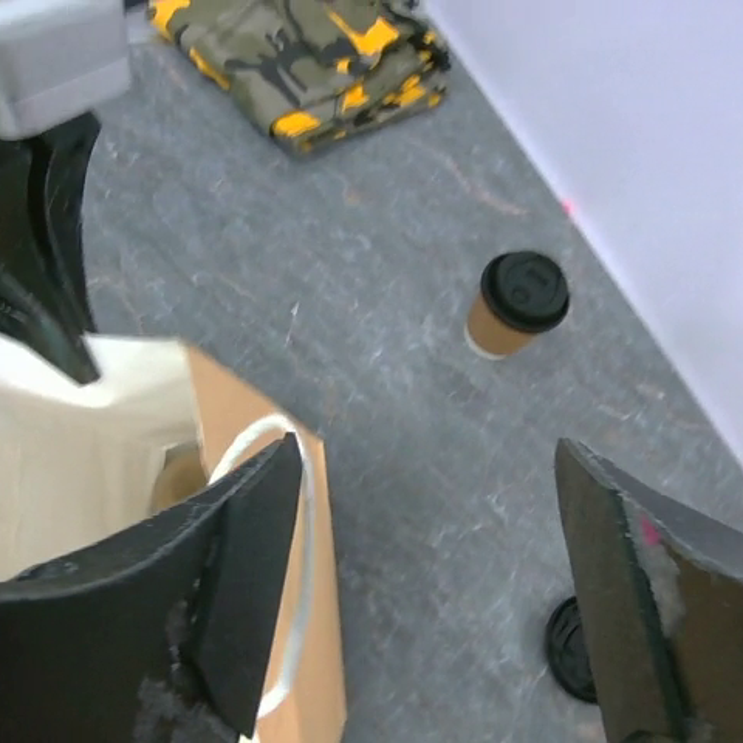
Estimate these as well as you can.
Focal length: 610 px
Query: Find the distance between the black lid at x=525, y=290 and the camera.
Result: 56.5 cm
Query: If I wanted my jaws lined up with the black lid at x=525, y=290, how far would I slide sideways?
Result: right: 8.8 cm
